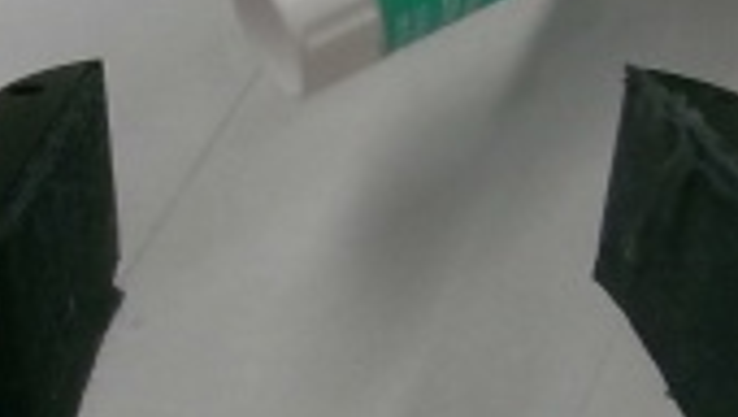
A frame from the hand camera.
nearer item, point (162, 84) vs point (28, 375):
Point (28, 375)
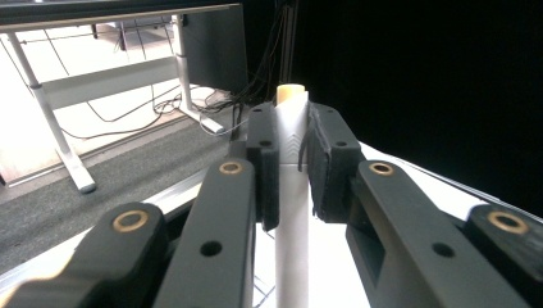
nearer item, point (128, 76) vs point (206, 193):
Point (206, 193)
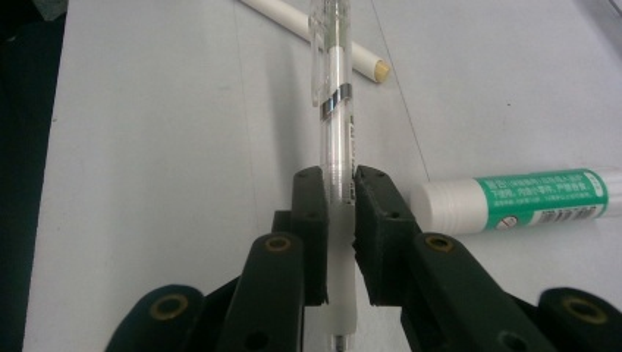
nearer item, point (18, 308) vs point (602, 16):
Point (18, 308)
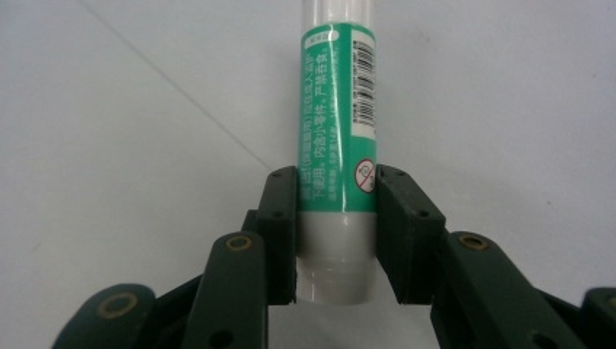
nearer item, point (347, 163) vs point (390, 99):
Point (347, 163)
